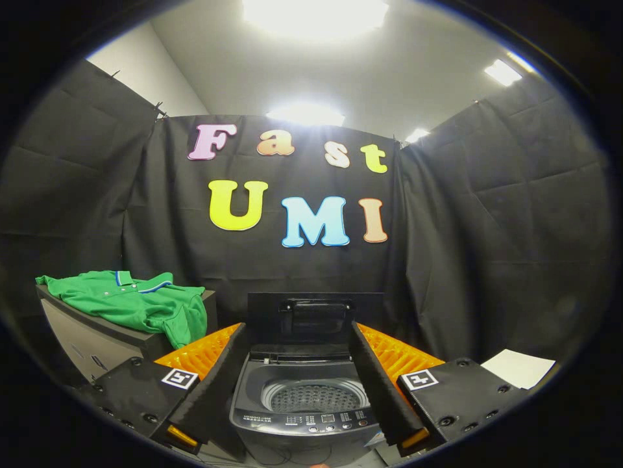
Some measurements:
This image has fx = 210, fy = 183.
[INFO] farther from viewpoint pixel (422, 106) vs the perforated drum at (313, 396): pixel (422, 106)
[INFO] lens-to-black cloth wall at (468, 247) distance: 86.6 cm
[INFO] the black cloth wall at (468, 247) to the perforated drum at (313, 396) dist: 101.0 cm
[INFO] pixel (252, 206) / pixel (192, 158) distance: 52.4 cm
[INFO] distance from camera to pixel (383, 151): 143.1 cm
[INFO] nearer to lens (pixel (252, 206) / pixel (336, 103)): pixel (252, 206)
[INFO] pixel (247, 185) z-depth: 114.8 cm
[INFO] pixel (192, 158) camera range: 105.1 cm
